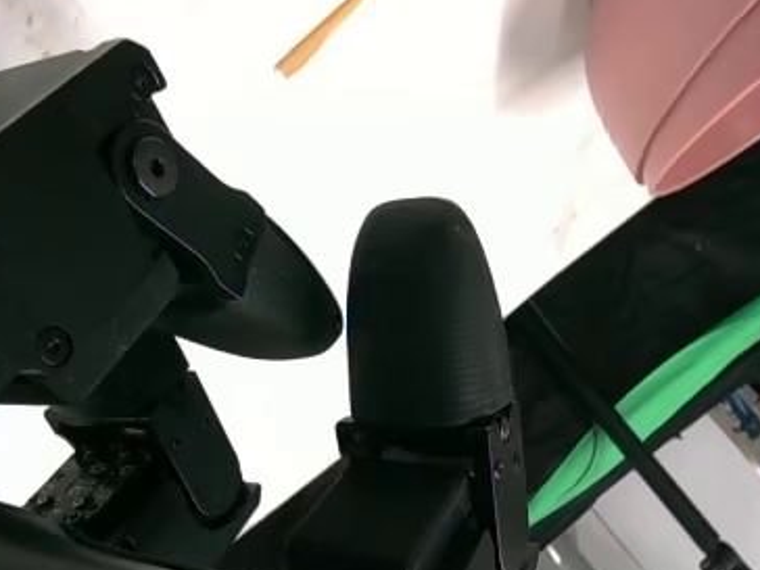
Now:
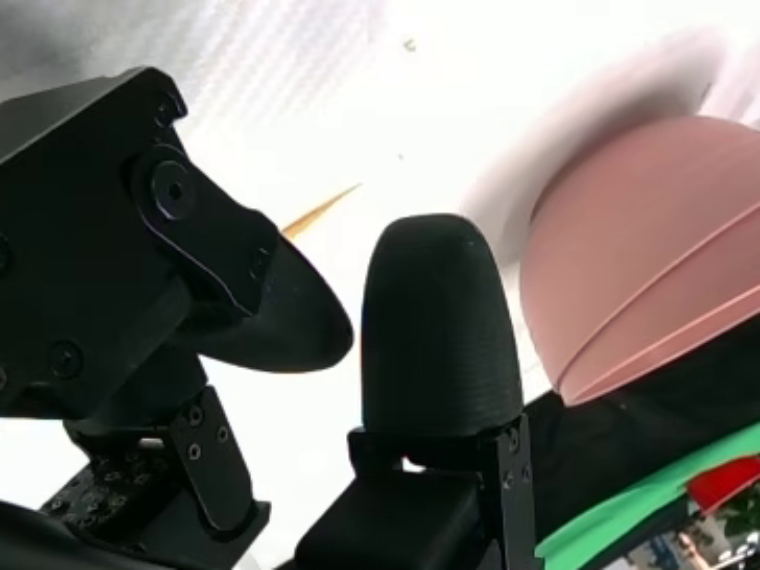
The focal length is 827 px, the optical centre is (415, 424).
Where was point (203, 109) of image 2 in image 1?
out of view
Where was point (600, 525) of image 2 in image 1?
[684, 372]
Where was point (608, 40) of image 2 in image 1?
out of view
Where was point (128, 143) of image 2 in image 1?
on the gripper
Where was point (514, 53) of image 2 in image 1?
out of view
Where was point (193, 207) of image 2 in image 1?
on the gripper
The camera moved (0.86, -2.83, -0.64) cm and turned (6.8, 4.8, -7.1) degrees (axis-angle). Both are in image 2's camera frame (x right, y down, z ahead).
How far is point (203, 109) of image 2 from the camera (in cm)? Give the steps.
Match in image 1: out of view, so can't triangulate
Estimated depth ≈ 16.3 cm
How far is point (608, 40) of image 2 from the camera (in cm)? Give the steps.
Match in image 1: out of view, so can't triangulate
Estimated depth ≈ 23.5 cm
